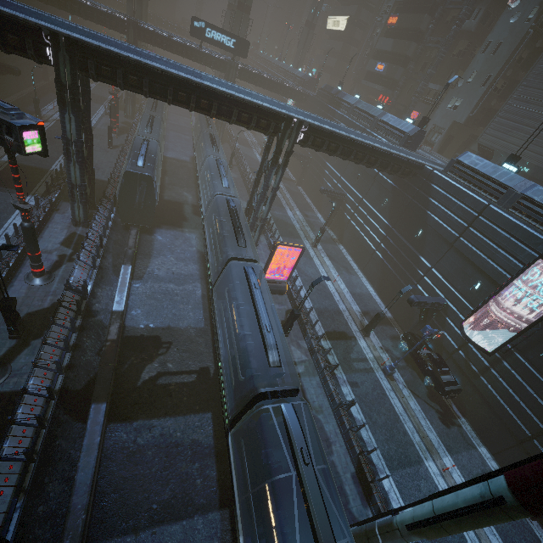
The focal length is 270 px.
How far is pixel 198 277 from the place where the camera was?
74.0 ft

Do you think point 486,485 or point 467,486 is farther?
point 467,486

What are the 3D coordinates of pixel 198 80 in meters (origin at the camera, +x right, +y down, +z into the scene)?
(-4.23, -11.15, 15.83)

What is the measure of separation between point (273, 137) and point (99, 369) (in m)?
19.7

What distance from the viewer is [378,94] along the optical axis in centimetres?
4819

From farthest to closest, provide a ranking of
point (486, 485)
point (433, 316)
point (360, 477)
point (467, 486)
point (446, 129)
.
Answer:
1. point (446, 129)
2. point (433, 316)
3. point (360, 477)
4. point (467, 486)
5. point (486, 485)

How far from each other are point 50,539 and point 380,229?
1188 inches

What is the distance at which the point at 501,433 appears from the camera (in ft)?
57.3

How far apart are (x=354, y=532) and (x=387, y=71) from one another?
54580mm

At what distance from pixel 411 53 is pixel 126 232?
153ft

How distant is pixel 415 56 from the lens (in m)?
40.0

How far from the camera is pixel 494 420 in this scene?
17891mm

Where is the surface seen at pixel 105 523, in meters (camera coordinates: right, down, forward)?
(-6.51, 9.87, 10.65)

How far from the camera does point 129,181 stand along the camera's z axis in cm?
2075

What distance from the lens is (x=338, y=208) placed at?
34750mm

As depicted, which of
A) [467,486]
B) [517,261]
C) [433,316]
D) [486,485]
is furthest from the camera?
[433,316]

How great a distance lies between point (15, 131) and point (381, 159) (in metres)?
23.8

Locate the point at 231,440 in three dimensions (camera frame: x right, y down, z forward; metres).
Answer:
(-1.65, 6.93, 11.11)

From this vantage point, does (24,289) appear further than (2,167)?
No

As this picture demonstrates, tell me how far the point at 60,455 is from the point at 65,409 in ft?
6.05

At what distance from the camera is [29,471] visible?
1021 centimetres

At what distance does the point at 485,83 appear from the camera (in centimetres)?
3216

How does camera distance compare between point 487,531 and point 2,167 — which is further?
point 2,167
